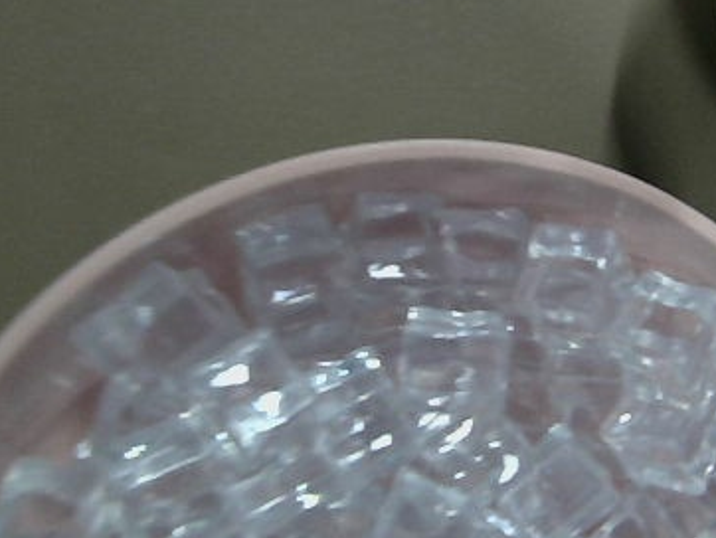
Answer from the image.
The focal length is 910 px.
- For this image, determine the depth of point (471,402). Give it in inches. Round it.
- 9 in
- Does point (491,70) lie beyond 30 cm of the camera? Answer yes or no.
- no
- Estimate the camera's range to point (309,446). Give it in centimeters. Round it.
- 21 cm
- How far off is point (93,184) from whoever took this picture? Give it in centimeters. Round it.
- 25 cm
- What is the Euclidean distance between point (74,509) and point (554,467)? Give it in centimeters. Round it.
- 11 cm
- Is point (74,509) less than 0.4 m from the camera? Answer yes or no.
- yes
